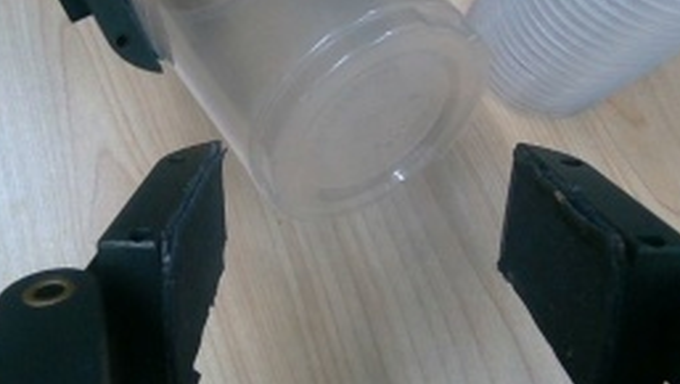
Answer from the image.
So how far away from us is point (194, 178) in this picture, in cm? Roughly 8.7 centimetres
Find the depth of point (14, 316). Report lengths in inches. Roughly 2.4 inches
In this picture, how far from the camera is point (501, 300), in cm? Roughly 23.3 centimetres
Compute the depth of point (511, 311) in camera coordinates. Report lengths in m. Roughly 0.233 metres
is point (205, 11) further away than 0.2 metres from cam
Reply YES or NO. NO
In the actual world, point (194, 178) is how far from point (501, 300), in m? Roughly 0.174 metres
